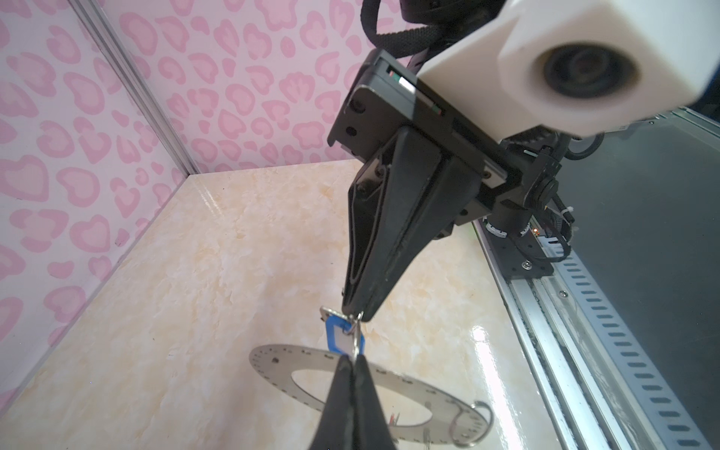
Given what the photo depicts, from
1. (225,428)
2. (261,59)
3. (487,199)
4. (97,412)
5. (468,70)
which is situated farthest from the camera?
(261,59)

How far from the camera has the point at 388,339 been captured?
34.8cm

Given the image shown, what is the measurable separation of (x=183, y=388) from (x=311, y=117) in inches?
23.01

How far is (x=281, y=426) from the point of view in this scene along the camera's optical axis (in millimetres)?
298

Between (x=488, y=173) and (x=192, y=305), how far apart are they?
47.4 centimetres

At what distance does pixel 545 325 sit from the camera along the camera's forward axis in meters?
0.335

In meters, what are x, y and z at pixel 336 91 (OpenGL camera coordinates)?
(-0.034, 0.306, -0.620)

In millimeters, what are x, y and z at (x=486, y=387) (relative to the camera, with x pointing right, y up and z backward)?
(162, -180, -297)

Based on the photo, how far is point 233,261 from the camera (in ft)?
1.582

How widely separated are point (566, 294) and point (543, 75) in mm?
401

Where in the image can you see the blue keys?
[342, 340]

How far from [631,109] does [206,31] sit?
0.714 m

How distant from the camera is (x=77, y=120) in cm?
48.9

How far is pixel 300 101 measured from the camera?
2.093ft

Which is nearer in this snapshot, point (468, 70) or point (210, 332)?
point (468, 70)

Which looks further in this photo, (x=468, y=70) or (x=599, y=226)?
(x=599, y=226)

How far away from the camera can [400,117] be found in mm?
113

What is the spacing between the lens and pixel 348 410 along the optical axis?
0.221 feet
